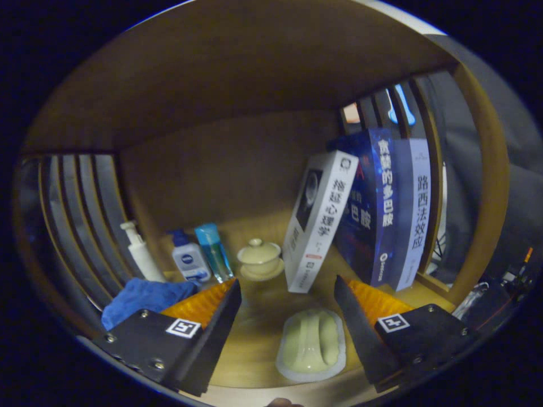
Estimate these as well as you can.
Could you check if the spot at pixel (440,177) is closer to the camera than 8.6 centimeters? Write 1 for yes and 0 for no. 0
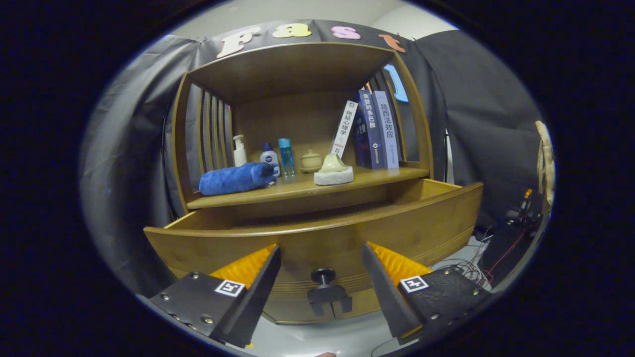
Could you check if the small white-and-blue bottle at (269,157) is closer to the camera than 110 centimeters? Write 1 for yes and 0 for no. 1
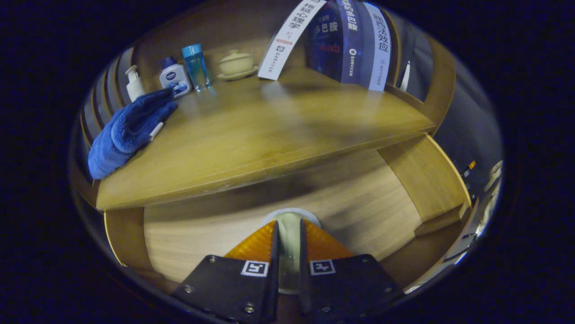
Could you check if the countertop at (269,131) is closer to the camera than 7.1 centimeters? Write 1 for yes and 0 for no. 0
